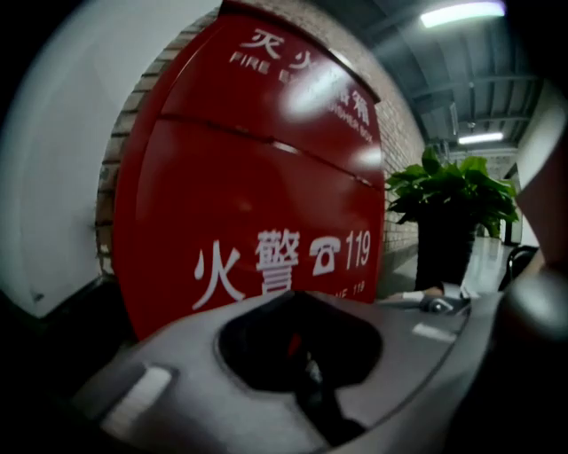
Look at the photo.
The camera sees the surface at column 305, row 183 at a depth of 12 cm.
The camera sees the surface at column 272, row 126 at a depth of 10 cm.
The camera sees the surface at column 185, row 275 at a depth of 8 cm.
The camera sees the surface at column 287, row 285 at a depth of 12 cm.
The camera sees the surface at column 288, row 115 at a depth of 11 cm.
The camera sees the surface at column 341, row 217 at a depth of 15 cm.
